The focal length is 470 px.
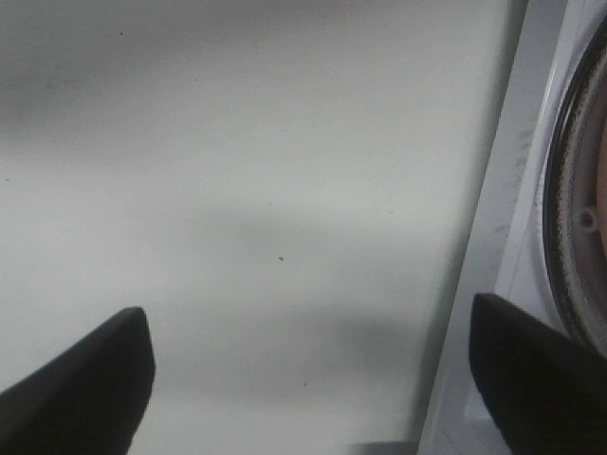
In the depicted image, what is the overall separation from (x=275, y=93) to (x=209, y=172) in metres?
0.050

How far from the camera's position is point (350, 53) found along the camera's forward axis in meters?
0.237

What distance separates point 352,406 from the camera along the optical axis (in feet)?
0.871

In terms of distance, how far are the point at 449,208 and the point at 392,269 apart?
0.151 ft

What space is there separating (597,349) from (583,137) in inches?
3.78

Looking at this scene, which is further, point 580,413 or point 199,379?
point 199,379

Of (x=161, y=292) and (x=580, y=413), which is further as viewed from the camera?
(x=161, y=292)

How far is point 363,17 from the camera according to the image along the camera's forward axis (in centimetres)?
23.5

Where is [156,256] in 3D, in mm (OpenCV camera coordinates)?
(-72, 22, 231)

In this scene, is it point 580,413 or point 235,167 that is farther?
point 235,167

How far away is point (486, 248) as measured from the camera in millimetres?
232

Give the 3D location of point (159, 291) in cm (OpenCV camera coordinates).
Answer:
(-7.0, 4.0, 23.3)

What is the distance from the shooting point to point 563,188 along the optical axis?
20.5 cm

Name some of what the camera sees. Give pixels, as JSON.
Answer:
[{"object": "glass turntable", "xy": [579, 218]}]

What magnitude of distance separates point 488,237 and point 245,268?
12.1 cm

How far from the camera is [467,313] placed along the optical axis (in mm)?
237

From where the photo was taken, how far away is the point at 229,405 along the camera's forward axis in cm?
24.8

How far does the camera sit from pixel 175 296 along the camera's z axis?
235 millimetres
